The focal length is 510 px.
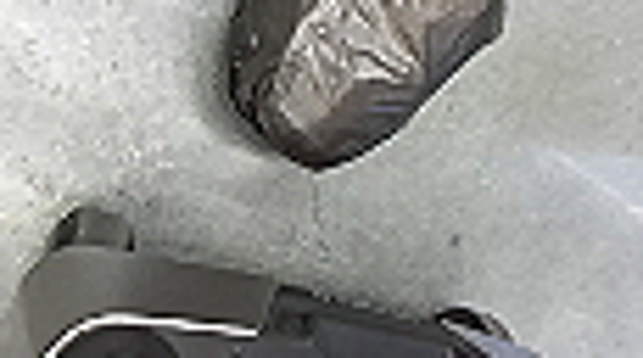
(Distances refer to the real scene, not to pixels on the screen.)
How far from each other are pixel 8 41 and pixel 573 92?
91.0 cm

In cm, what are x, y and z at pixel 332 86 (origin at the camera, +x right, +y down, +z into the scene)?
(1.0, -9.0, 49.3)

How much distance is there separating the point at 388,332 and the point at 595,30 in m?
0.74

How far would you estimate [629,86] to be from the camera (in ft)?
3.37

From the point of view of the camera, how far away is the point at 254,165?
0.67 metres

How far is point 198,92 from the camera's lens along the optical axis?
619 millimetres

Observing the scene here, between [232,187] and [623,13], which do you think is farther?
[623,13]

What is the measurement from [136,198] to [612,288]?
99.5 cm

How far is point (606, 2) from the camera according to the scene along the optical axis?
3.155 ft

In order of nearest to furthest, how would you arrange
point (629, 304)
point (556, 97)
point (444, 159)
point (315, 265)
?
point (315, 265) < point (444, 159) < point (556, 97) < point (629, 304)

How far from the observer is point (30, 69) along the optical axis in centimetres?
53.9

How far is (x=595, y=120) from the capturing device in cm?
100.0

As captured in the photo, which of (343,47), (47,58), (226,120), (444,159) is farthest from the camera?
(444,159)

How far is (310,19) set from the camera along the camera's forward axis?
0.47 meters

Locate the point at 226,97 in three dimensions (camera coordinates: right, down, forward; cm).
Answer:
(-12.1, -10.3, 63.6)

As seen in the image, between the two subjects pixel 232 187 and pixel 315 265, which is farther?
pixel 315 265

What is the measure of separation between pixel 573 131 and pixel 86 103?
0.84 meters

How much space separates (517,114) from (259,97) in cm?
56.4

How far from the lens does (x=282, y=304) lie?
1.581 feet

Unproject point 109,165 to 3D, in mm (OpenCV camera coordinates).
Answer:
(-252, -17, 586)

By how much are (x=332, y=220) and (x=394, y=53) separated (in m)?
0.31

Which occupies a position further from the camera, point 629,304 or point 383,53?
point 629,304

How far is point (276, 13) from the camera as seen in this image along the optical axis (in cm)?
48.9
